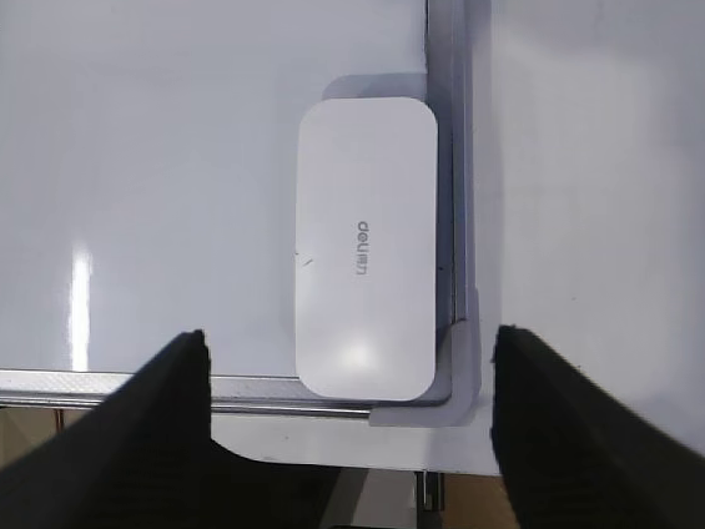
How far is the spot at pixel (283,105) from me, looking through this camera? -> 30.1 centimetres
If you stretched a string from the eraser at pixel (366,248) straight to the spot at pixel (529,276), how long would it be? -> 8.4 centimetres
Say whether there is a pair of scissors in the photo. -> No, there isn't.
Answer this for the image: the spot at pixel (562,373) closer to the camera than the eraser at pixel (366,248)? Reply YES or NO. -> YES
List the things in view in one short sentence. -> A white rounded block with a logo rests in the corner of a metal-framed whiteboard, with a pale surface beside it and two dark gripper fingers at the bottom.
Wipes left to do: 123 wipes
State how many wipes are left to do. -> 123 wipes
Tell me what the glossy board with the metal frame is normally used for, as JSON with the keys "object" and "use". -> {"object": "whiteboard", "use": "writing and drawing with dry-erase markers"}
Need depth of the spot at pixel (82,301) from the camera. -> 31.9 centimetres
